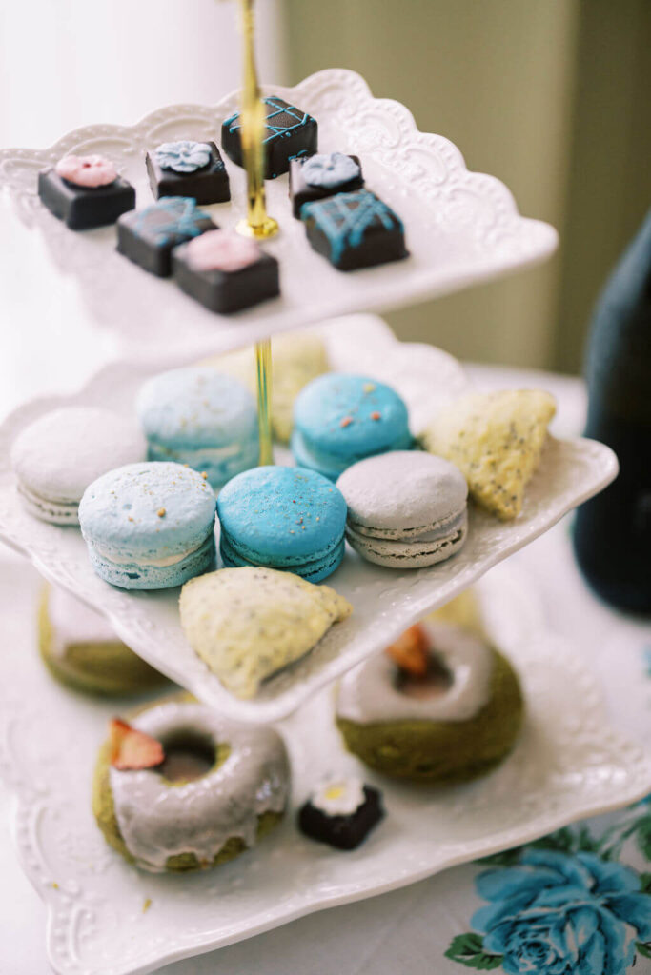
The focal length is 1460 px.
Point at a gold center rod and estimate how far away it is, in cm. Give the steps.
Pixel: (265, 401)
Edge pixels: (265, 339), (266, 463)
Size in pixels = sqrt((266 - 265)^2 + (463 - 339)^2) = 124 px
Actual size ≈ 4.5 cm
Depth = focal length * actual size / size in pixels = 1460 * 4.5 / 124 = 53.0 cm
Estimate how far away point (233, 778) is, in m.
0.549
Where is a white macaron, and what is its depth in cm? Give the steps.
Pixel: (71, 457)
Edge pixels: (19, 493), (128, 418)
Size in pixels = sqrt((128 - 19)^2 + (493 - 418)^2) = 132 px
Actual size ≈ 4.7 cm
Depth = focal length * actual size / size in pixels = 1460 * 4.7 / 132 = 52.0 cm
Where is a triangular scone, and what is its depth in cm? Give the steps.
Pixel: (255, 622)
Edge pixels: (186, 632), (352, 608)
Size in pixels = sqrt((352 - 186)^2 + (632 - 608)^2) = 168 px
Actual size ≈ 5.3 cm
Depth = focal length * actual size / size in pixels = 1460 * 5.3 / 168 = 46.1 cm
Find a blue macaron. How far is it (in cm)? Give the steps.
Pixel: (150, 526)
Edge pixels: (81, 526), (213, 525)
Size in pixels = sqrt((213 - 81)^2 + (526 - 525)^2) = 132 px
Actual size ≈ 4.4 cm
Depth = focal length * actual size / size in pixels = 1460 * 4.4 / 132 = 48.7 cm
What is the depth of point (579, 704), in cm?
62.2
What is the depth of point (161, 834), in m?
0.536
